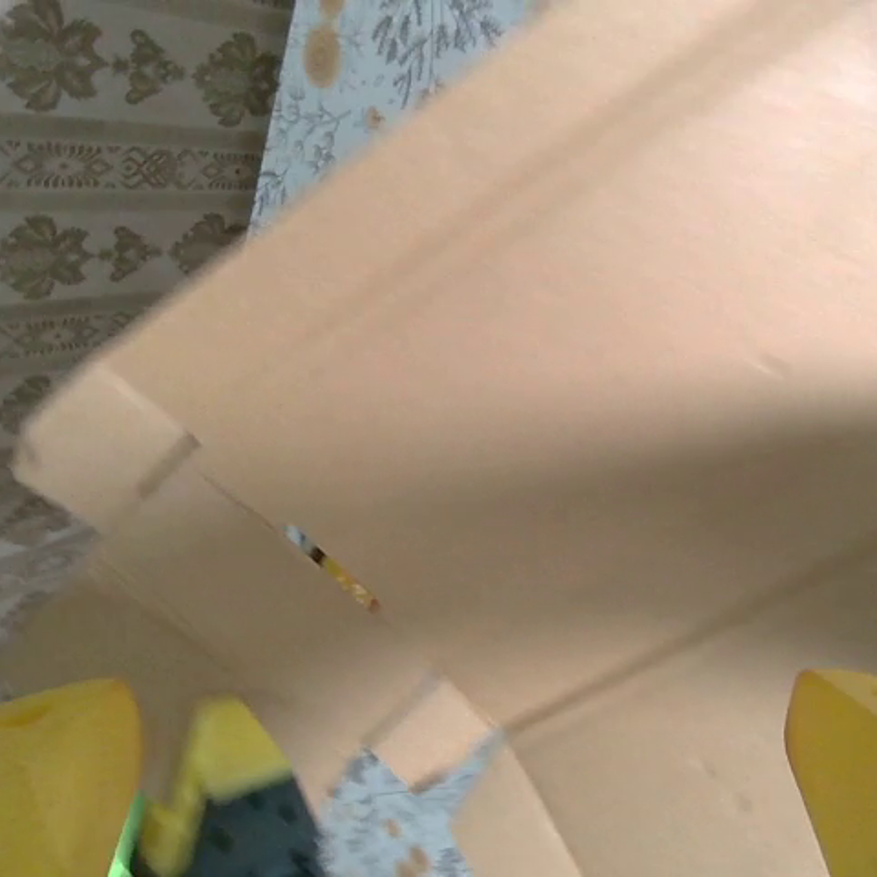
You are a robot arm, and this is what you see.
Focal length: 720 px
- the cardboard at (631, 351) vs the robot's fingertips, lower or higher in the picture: Higher
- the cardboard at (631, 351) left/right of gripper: Right
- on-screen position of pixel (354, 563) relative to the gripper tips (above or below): Above
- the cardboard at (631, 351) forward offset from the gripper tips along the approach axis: 7.0 inches
